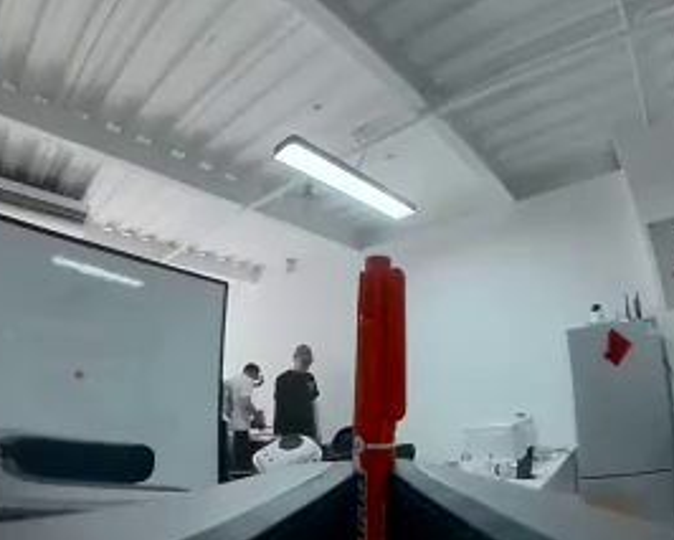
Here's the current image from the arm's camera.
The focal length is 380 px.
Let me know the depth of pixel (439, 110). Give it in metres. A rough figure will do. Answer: 1.8
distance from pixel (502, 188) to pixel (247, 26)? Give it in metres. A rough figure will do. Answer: 2.0
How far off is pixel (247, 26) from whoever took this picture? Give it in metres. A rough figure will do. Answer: 1.6
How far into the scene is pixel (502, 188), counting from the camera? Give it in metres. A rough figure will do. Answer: 2.6
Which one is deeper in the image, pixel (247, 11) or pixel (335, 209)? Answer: pixel (335, 209)
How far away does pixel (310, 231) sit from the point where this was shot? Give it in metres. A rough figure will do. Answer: 3.5
